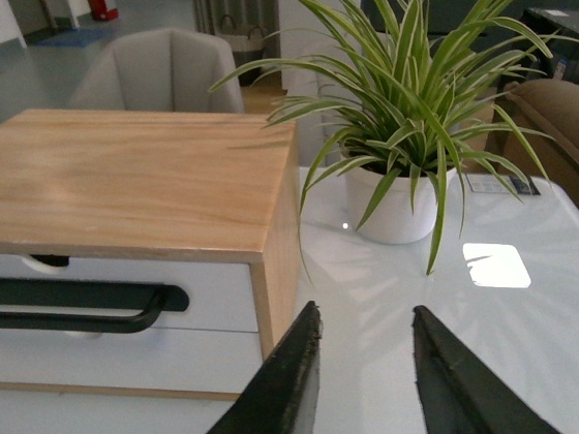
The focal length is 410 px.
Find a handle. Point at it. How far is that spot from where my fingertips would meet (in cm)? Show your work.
Where the fingertips would meet: pixel (363, 318), depth ≈ 10.0 cm
Handle: pixel (24, 292), depth ≈ 32.4 cm
Forward = object depth − fingertip depth = 32.4 − 10.0 = 22.4 cm
Right of the fingertips ≈ -25.2 cm
Down from the fingertips ≈ 3.1 cm
Straight-line distance = √(forward² + right² + down²) = √(22.4² + (-25.2)² + 3.1²) = 33.9 cm
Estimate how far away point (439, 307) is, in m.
0.55
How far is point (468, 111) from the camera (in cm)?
57.0
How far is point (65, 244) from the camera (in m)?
0.30
